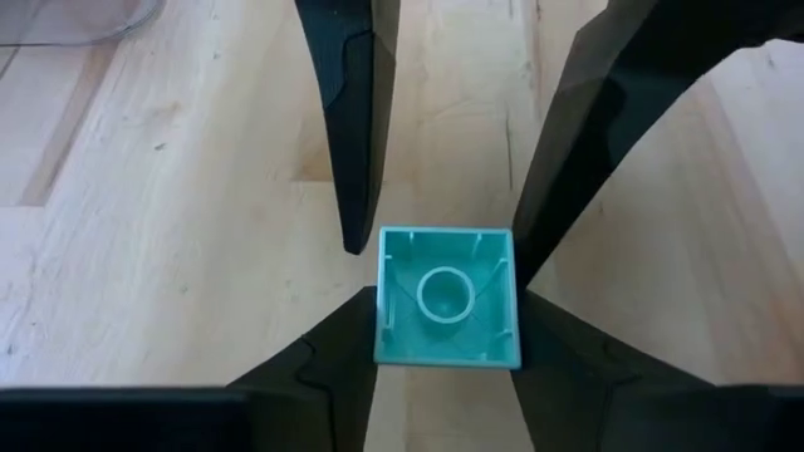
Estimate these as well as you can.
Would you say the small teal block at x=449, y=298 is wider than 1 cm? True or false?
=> True
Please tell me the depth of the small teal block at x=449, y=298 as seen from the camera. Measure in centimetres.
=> It's 9.3 cm away.
